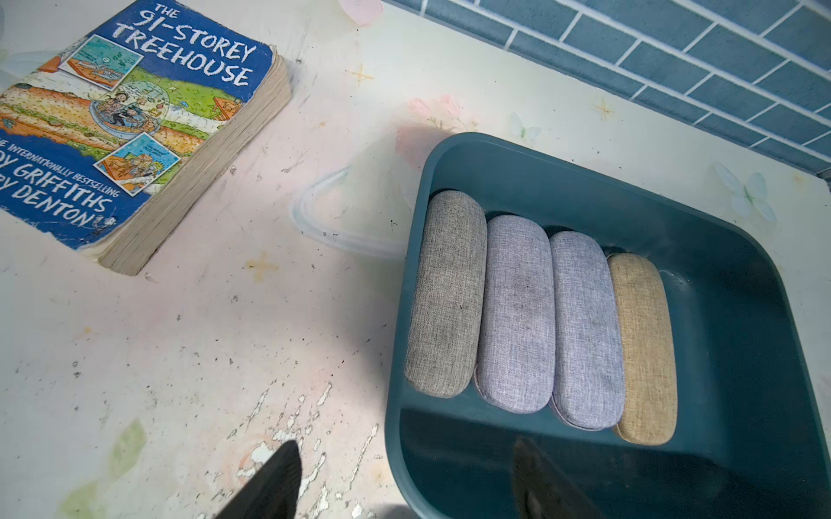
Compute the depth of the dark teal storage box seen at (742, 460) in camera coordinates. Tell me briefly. About 25.1cm.
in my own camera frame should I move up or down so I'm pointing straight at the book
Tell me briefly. In the picture, up.
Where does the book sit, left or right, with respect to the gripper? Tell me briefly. Left, that's it.
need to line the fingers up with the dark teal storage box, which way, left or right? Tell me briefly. Going by the photo, right.
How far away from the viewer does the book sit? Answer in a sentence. I'd estimate 20.8cm.
